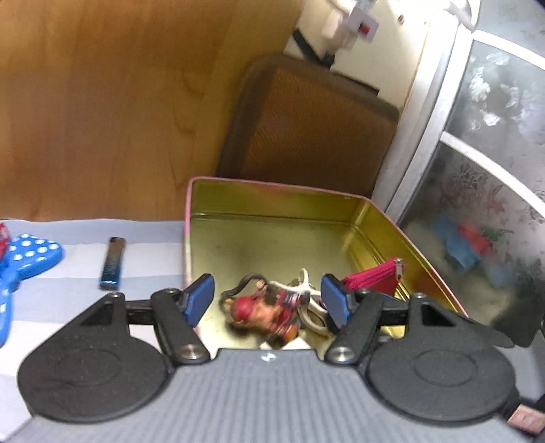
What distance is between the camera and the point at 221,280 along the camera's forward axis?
0.941 feet

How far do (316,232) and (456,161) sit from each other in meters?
0.36

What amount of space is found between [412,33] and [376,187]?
0.38 m

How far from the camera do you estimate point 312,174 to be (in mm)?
440

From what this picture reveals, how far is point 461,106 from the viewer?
39.6 cm

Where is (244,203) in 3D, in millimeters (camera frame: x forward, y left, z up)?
(383, 34, 25)

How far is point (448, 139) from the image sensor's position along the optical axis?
0.44 metres

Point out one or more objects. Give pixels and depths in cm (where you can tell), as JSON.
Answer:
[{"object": "frosted glass door", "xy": [477, 170]}, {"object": "wooden board", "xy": [102, 102], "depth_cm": 23.6}, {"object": "pink biscuit tin", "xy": [272, 197], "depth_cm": 39.0}, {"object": "red zip pouch", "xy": [371, 276], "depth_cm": 25.3}, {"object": "blue polka-dot toy", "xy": [20, 262]}, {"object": "small dark blue stick", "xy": [112, 264], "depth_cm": 24.7}]

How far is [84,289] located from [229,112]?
287mm

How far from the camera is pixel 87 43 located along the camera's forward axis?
17.6 cm

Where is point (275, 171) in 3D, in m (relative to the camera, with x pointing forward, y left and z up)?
(0.401, -0.013, 0.078)

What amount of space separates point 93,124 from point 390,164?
0.58 m

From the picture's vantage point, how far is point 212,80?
288 millimetres

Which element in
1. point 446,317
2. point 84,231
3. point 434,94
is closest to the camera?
point 446,317

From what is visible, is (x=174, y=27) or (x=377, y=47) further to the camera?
(x=377, y=47)

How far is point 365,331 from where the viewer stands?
69mm

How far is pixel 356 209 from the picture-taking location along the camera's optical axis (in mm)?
447

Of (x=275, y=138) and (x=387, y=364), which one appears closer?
(x=387, y=364)
